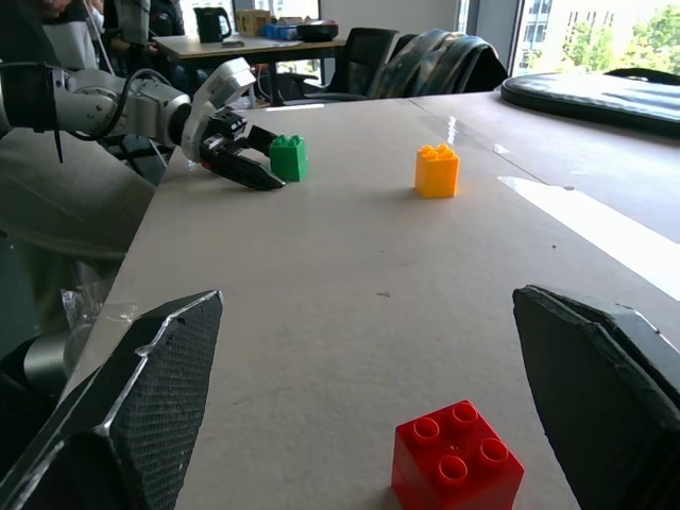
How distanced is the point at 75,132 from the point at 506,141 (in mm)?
490

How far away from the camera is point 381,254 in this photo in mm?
307

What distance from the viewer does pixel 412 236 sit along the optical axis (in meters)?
0.328

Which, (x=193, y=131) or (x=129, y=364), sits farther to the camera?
(x=193, y=131)

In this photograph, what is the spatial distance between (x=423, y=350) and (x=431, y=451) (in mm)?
89

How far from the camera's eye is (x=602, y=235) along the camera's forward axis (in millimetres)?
312

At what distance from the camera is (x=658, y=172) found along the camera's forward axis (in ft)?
1.324

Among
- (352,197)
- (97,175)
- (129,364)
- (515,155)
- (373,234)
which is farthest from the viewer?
(97,175)

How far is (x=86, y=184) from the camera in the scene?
571 millimetres

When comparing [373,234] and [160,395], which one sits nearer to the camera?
[160,395]

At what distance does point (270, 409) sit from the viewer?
0.647 ft

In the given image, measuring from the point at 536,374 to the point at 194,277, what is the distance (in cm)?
25.1

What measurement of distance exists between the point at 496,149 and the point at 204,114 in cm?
33.4

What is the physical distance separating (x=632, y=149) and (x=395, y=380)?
443mm

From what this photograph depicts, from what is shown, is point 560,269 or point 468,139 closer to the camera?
point 560,269

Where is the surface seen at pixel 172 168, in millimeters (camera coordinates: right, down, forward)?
(-193, -105, 498)

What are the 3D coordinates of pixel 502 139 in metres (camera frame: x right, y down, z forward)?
(0.213, -0.149, 0.528)

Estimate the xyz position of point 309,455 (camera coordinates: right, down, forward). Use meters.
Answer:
(-0.010, 0.084, 0.177)

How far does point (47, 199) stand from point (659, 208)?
68.9 centimetres

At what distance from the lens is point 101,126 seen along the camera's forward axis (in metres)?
0.427

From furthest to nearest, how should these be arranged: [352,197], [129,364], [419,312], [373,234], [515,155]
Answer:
1. [515,155]
2. [352,197]
3. [373,234]
4. [419,312]
5. [129,364]

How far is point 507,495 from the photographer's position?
5.26 inches

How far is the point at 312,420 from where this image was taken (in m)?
0.191
